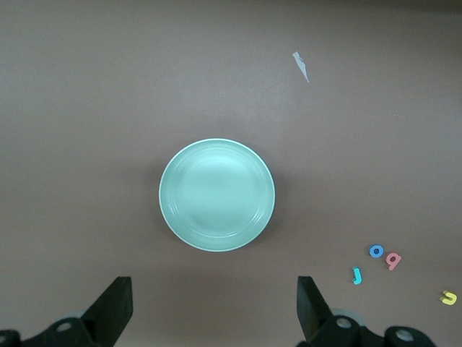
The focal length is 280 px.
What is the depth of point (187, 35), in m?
0.463
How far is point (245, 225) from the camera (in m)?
0.504
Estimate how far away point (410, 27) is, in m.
0.463
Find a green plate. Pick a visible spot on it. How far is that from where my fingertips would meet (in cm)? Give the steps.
Where the fingertips would meet: pixel (215, 282), depth ≈ 16.4 cm
Green plate: pixel (217, 187), depth ≈ 49.7 cm
Ahead = object depth − fingertip depth = 49.7 − 16.4 = 33.3 cm
Right of the fingertips ≈ -1.7 cm
Down from the fingertips ≈ -4.3 cm
Distance = √(ahead² + right² + down²) = √(33.3² + (-1.7)² + (-4.3)²) = 33.6 cm
